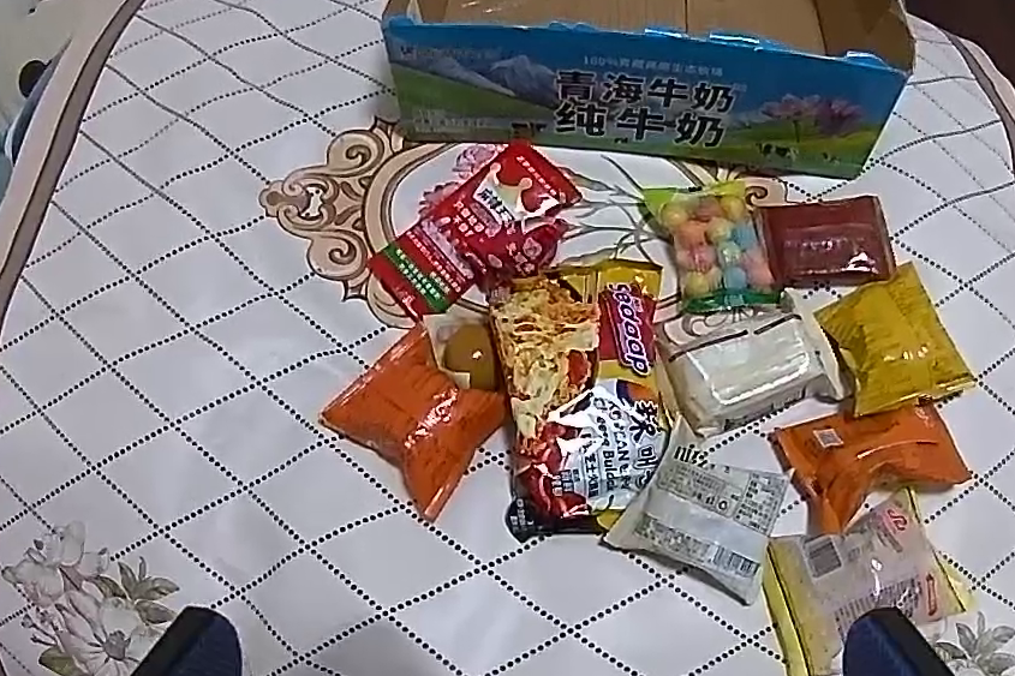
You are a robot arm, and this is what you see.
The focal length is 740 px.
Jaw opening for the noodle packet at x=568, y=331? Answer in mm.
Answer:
Around 94 mm.
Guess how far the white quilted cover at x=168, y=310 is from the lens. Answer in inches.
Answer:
Around 18.5 in.
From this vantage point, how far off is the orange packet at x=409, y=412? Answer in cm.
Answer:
Around 45.7 cm.
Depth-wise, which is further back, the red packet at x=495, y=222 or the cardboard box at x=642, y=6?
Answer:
The cardboard box.
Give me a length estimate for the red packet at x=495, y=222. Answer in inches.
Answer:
Around 5.8 in.
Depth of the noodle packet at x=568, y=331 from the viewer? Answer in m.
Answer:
Around 0.463 m.
